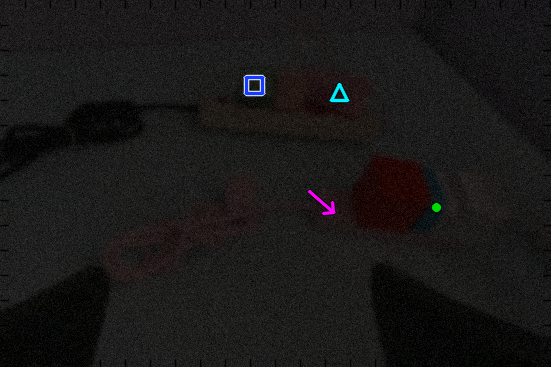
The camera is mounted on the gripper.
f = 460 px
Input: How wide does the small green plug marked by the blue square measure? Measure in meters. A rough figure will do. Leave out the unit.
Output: 0.05
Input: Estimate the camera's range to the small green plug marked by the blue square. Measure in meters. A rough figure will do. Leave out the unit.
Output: 0.55
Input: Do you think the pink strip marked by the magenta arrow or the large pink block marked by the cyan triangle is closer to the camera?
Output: pink strip
